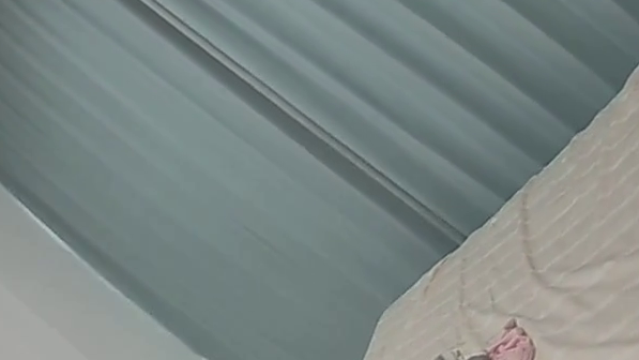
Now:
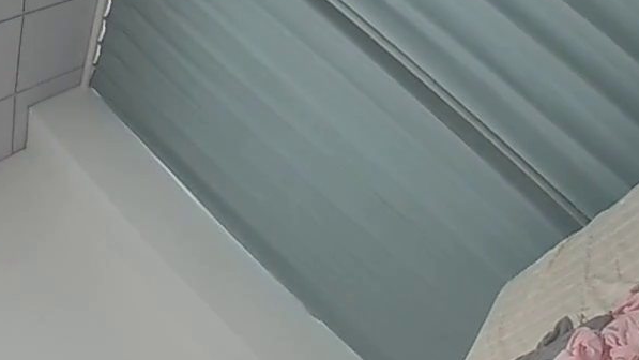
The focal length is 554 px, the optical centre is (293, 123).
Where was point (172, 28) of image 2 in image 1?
[21, 64]
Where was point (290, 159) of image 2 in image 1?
[153, 195]
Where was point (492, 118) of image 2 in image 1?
[355, 140]
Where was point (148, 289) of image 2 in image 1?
[21, 343]
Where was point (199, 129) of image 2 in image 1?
[57, 169]
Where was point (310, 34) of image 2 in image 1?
[161, 64]
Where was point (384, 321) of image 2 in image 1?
[269, 354]
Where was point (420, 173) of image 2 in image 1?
[286, 201]
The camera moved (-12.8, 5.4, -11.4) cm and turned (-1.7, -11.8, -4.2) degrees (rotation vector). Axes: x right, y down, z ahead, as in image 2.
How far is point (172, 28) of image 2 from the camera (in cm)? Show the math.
In image 1: (21, 64)
Lens distortion: too large to triangulate
Estimated depth ≈ 290.1 cm
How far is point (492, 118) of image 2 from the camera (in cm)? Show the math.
In image 1: (355, 140)
Lens distortion: too large to triangulate
Estimated depth ≈ 202.7 cm
